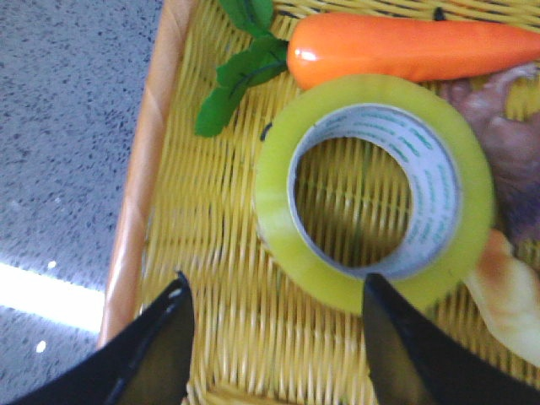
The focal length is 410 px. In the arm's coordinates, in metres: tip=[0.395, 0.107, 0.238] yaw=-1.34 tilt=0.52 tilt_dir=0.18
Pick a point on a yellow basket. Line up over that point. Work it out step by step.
Yellow basket: pixel (271, 345)
Going straight down, the gripper lands at: (269, 284)
Gap right in the picture ≈ 0.000 m
Gap up in the picture ≈ -0.032 m
Picture right, in the arm's axes = (cos(yaw), sin(yaw)) = (cos(-1.34), sin(-1.34)) = (0.229, -0.973)
Picture up, in the arm's axes = (-sin(yaw), cos(yaw)) = (0.973, 0.229)
Move = gap right × picture right + gap up × picture up = 0.000 × (0.229, -0.973) + (-0.032) × (0.973, 0.229) = (-0.031, -0.007) m
New position = tip + move = (0.395, 0.107) + (-0.031, -0.007) = (0.364, 0.100) m
Length of the move = √((-0.031)² + (-0.007)²) = 0.032 m
Already lined up (within 0.02 m)? 0.032 ≥ 0.02, so no
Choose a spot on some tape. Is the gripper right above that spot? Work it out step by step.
Tape: pixel (389, 111)
Going straight down, the gripper lands at: (269, 284)
Gap right in the picture ≈ 0.058 m
Gap up in the picture ≈ 0.080 m
Picture right, in the arm's axes = (cos(yaw), sin(yaw)) = (cos(-1.34), sin(-1.34)) = (0.229, -0.973)
Picture up, in the arm's axes = (-sin(yaw), cos(yaw)) = (0.973, 0.229)
Move = gap right × picture right + gap up × picture up = 0.058 × (0.229, -0.973) + 0.080 × (0.973, 0.229) = (0.091, -0.038) m
New position = tip + move = (0.395, 0.107) + (0.091, -0.038) = (0.486, 0.069) m
Length of the move = √(0.091² + (-0.038)²) = 0.099 m
Lined up (within 0.02 m)? 0.099 ≥ 0.02, so no
